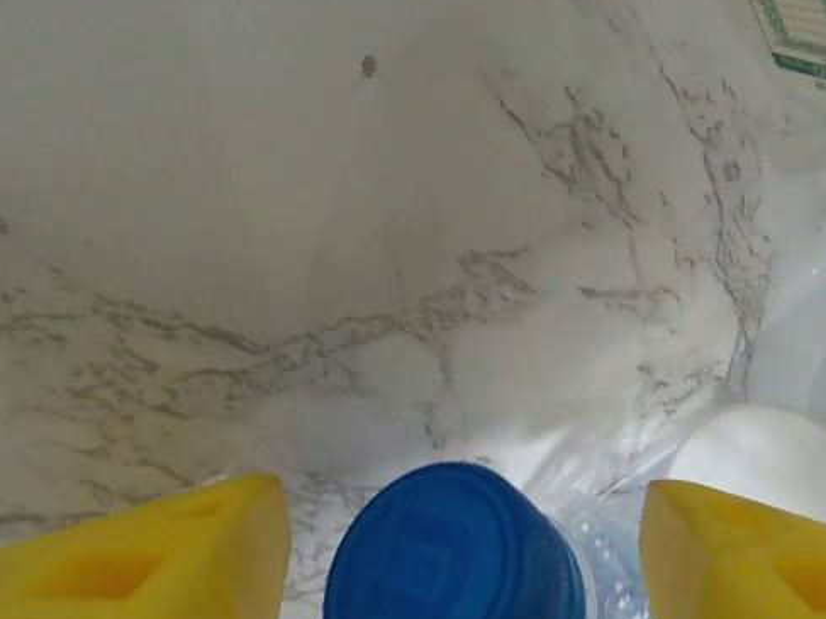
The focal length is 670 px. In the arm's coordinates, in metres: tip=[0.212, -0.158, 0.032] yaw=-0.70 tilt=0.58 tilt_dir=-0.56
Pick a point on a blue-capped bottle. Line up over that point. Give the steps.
Blue-capped bottle: pixel (477, 601)
Where the gripper would land: (464, 507)
Gap right in the image ≈ -0.008 m
Gap up in the image ≈ 0.002 m
Image right, in the arm's axes = (cos(yaw), sin(yaw)) = (cos(-0.70), sin(-0.70)) = (0.765, -0.644)
Image up, in the arm's axes = (-sin(yaw), cos(yaw)) = (0.644, 0.765)
Move = gap right × image right + gap up × image up = -0.008 × (0.765, -0.644) + 0.002 × (0.644, 0.765) = (-0.005, 0.007) m
New position = tip + move = (0.212, -0.158) + (-0.005, 0.007) = (0.207, -0.151) m
Distance to move = √((-0.005)² + 0.007²) = 0.009 m
Lined up to begin with (within 0.02 m)? 0.009 < 0.02, so yes
